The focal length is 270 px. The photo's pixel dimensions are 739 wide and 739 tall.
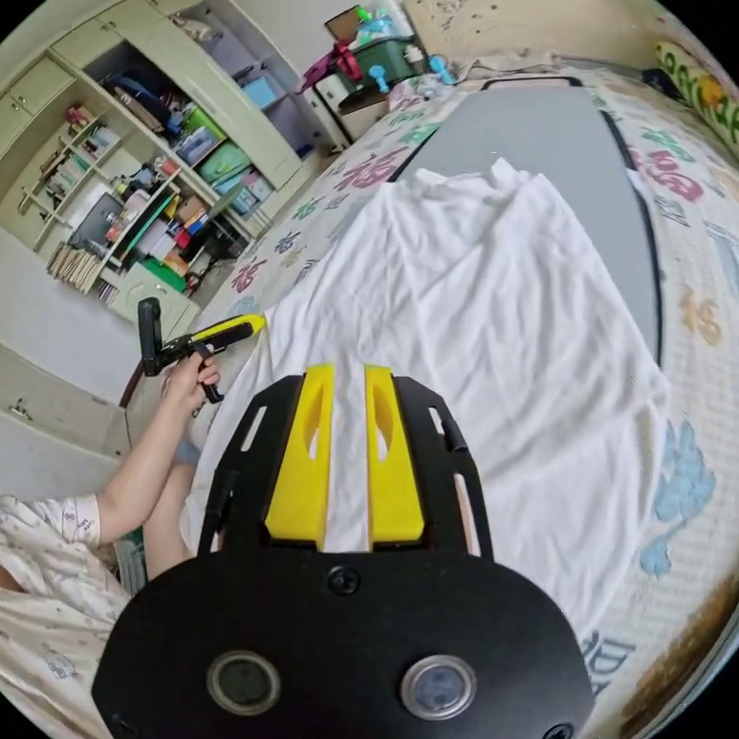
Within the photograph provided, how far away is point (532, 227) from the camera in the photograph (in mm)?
347

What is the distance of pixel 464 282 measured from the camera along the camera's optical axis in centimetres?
37.3

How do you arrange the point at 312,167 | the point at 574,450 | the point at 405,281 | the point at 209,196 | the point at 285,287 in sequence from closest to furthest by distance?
the point at 574,450 < the point at 405,281 < the point at 285,287 < the point at 209,196 < the point at 312,167

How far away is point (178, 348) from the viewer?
0.43 meters

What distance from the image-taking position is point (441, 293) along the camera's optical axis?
38.4 cm

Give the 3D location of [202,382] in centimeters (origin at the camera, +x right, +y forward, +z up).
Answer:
(-32.4, 46.3, -2.3)

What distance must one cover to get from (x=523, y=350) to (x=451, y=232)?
257 millimetres

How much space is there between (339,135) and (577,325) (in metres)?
2.87

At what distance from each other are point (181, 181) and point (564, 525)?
11.094 ft

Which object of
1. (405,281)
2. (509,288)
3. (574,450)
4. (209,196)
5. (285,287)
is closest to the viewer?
(574,450)

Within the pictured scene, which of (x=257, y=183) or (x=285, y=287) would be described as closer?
(x=285, y=287)

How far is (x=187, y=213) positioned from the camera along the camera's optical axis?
7.075 ft

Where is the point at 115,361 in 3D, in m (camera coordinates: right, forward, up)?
(-3.146, 2.438, 0.131)

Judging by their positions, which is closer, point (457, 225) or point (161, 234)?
point (457, 225)

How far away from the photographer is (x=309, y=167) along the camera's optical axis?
9.036ft

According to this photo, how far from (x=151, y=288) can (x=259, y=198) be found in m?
1.55

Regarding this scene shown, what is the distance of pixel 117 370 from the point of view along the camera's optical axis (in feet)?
8.13

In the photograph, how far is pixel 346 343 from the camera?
426mm

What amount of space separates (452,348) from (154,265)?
319.6 centimetres

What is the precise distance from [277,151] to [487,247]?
3.28 meters

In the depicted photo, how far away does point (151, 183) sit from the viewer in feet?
5.95

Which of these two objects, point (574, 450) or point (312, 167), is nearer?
point (574, 450)

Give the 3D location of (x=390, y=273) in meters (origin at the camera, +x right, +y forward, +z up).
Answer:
(0.038, 0.453, 0.165)
